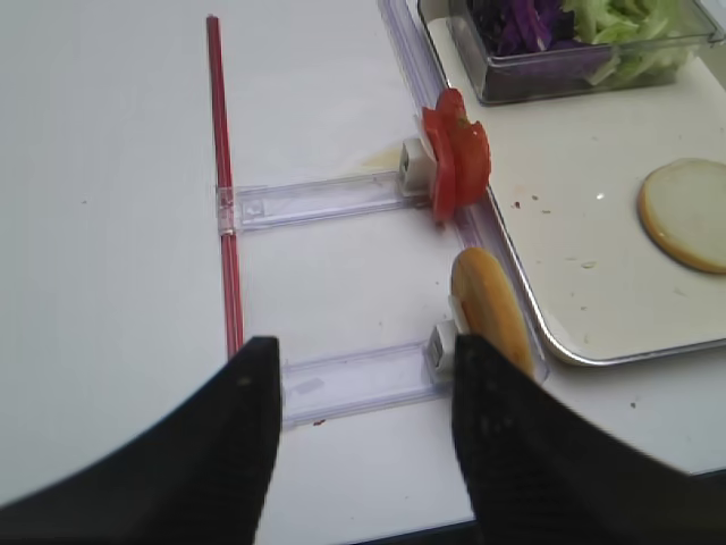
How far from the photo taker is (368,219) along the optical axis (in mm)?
401

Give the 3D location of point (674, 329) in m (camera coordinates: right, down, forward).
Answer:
(0.197, 0.053, 0.356)

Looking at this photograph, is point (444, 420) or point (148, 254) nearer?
point (444, 420)

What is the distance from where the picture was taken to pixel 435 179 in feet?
1.214

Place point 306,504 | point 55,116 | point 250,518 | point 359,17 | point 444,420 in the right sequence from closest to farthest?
point 250,518 < point 306,504 < point 444,420 < point 55,116 < point 359,17

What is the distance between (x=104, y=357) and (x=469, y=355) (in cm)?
30.2

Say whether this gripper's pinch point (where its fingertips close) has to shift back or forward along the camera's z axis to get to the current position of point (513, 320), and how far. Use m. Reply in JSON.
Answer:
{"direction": "forward", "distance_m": 0.133}

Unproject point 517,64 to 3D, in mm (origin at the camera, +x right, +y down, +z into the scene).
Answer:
(120, -142, 435)

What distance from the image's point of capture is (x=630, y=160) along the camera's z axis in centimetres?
43.0

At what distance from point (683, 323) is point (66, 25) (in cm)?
56.0

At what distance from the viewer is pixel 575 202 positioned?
40.9 cm

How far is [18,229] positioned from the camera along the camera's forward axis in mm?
392

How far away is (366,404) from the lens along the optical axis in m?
0.329

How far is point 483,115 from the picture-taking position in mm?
458

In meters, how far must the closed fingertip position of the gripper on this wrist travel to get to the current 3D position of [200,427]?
0.048

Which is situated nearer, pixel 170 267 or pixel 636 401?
pixel 636 401

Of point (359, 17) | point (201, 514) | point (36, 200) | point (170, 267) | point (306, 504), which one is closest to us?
point (201, 514)

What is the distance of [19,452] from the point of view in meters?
0.313

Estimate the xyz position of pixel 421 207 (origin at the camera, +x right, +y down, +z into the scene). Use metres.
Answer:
(0.042, -0.029, 0.407)

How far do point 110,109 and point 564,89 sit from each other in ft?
1.222

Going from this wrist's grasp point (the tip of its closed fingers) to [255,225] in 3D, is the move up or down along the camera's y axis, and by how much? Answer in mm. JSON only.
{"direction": "up", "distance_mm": 43}

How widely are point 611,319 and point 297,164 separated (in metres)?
0.247

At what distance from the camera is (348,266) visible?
1.245ft

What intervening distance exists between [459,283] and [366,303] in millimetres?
80

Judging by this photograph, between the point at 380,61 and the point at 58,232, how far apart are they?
0.959 ft

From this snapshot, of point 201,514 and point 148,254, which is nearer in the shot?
point 201,514

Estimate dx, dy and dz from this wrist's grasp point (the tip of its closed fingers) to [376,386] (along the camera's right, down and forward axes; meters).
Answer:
(0.006, 0.056, 0.214)
